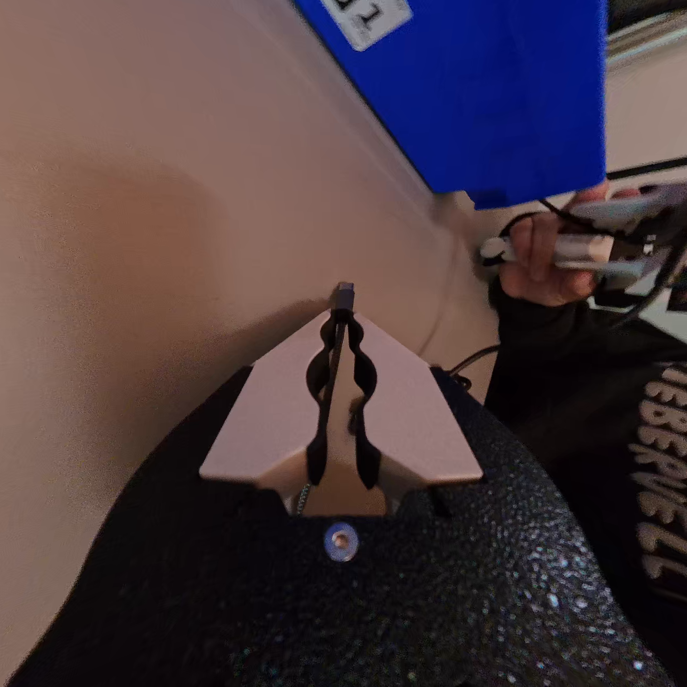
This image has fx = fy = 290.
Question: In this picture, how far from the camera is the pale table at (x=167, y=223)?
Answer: 10.8 cm

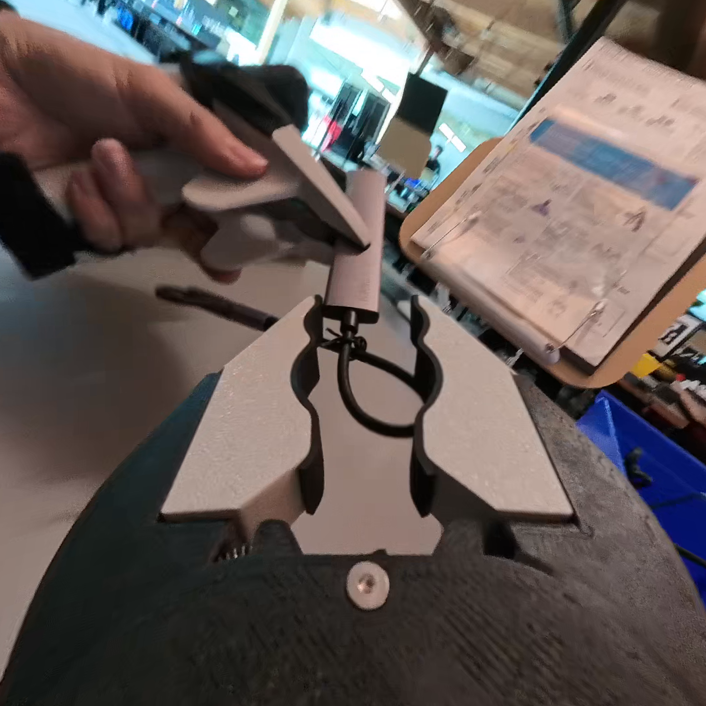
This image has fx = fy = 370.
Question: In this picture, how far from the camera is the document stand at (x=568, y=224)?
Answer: 45.4 cm

